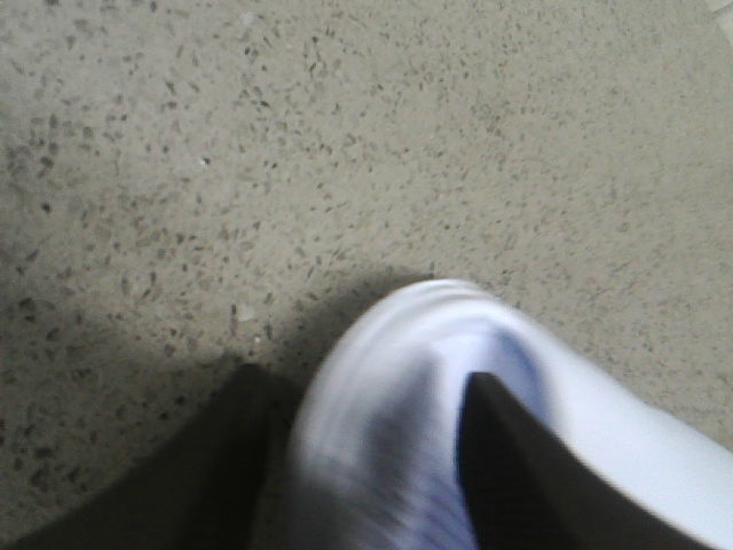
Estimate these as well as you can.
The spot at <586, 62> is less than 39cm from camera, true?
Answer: Yes.
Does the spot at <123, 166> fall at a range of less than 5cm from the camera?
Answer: No.
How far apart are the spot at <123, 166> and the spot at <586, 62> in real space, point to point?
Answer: About 20.6cm.
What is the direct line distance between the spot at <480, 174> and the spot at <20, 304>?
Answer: About 13.9cm.
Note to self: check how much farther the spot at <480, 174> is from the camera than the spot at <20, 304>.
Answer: About 8.8cm.
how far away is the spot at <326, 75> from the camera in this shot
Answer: About 15.6cm.
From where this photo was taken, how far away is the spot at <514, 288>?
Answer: About 19.4cm.
